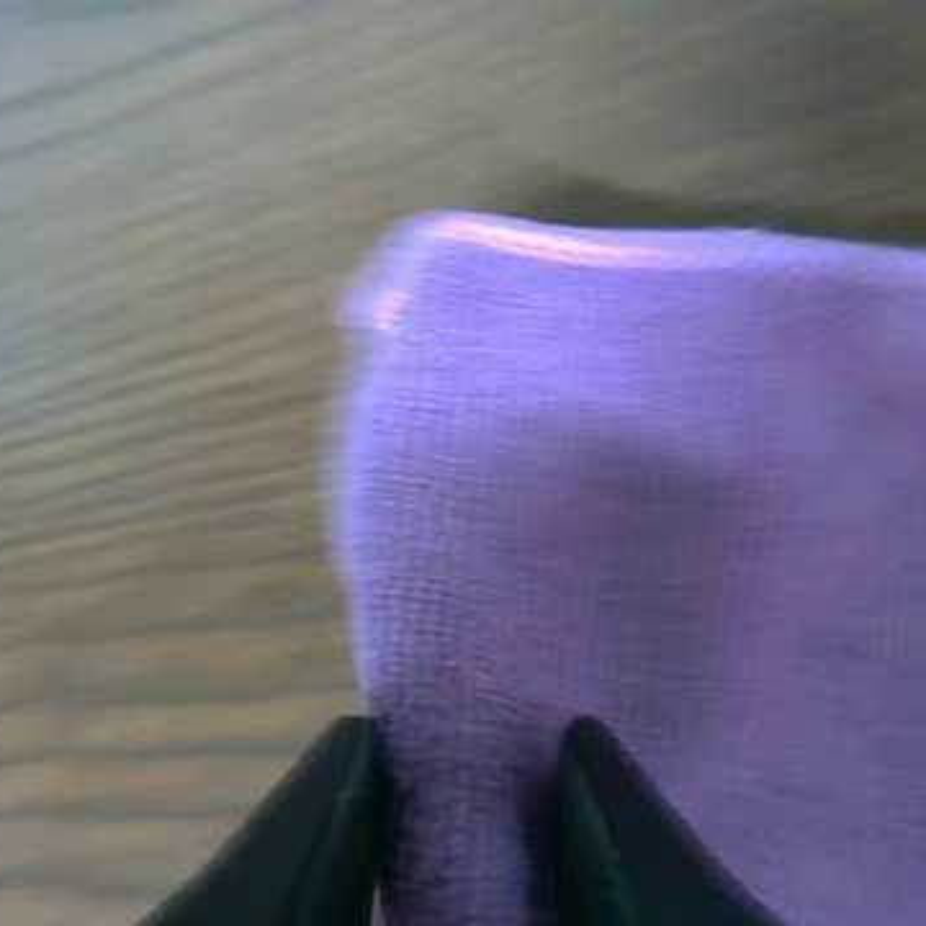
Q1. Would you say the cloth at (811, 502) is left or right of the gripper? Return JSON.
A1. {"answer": "right"}

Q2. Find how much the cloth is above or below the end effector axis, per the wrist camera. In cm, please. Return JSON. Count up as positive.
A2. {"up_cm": 1.6}

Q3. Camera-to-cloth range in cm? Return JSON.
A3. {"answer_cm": 11.7}

